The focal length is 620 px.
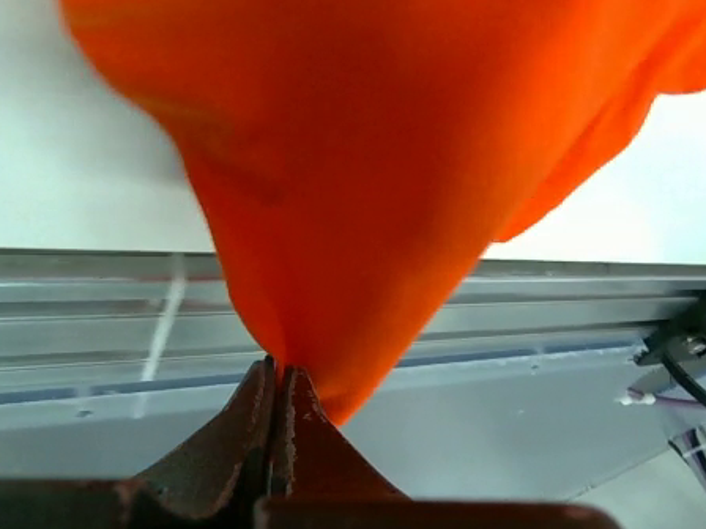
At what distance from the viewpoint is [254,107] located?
0.137 metres

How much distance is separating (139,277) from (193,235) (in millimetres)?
22

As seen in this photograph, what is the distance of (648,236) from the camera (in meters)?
0.279

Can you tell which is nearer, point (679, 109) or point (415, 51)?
point (415, 51)

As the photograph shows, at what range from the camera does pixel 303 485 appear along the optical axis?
0.076m

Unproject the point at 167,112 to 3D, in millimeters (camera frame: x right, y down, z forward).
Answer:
(-41, -33, 135)

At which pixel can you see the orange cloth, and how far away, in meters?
(390,112), 0.144 meters

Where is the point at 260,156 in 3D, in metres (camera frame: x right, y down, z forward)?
(-0.022, -0.025, 0.145)

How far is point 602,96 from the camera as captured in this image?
16.8 centimetres

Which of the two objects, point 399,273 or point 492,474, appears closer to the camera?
point 399,273

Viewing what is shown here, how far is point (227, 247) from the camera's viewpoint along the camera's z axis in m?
0.153

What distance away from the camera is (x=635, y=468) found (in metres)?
0.832

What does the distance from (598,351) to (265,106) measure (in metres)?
0.296

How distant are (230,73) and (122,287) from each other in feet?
0.274

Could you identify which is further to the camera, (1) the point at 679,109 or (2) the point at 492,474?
(2) the point at 492,474

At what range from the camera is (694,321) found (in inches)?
14.37

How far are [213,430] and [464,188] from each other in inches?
3.49

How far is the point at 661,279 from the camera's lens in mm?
317
